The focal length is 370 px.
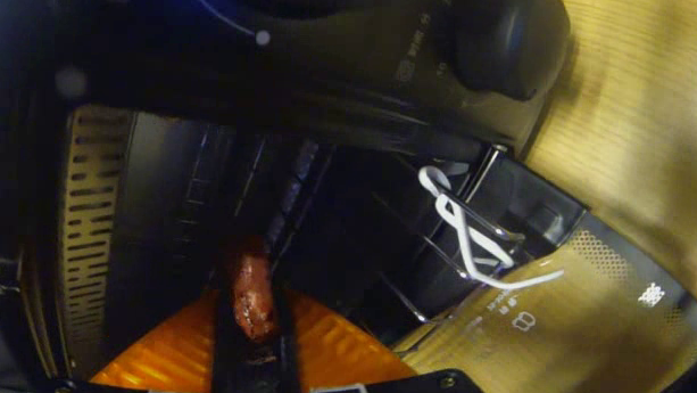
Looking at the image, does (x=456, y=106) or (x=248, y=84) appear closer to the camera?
(x=248, y=84)

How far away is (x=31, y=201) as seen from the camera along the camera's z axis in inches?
2.01

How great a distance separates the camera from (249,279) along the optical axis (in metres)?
0.123

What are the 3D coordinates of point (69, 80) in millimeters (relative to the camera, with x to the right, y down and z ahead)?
(-43, -20, 42)

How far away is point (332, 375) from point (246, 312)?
41mm

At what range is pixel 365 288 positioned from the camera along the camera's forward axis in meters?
0.170

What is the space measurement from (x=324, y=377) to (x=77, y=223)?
7.7 cm

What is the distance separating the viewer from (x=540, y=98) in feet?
0.463

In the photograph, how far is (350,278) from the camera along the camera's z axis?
0.174m

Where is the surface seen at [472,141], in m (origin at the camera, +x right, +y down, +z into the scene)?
(0.047, -0.021, 0.129)

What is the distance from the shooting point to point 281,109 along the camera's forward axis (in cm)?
7.1

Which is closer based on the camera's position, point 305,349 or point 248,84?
point 248,84

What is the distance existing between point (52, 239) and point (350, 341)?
0.296 ft

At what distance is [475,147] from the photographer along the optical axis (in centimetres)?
13.4

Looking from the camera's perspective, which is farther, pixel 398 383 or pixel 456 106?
pixel 456 106

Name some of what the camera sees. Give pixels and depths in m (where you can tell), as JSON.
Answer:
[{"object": "wooden table", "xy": [658, 21]}, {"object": "white cord", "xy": [470, 237]}, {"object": "glass door", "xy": [578, 317]}, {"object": "small reddish-brown sausage", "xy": [254, 294], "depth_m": 0.119}]

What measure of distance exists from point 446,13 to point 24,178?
0.339 ft

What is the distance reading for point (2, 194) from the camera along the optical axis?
0.045 meters
